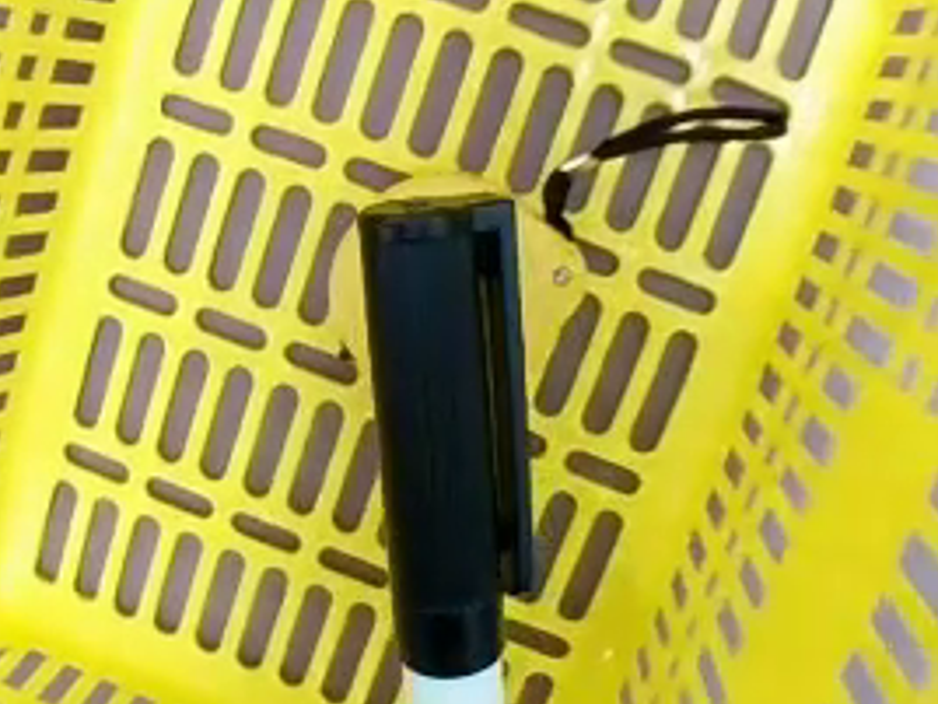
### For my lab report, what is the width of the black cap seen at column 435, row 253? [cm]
1.4 cm

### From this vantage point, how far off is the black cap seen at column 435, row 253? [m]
0.115 m

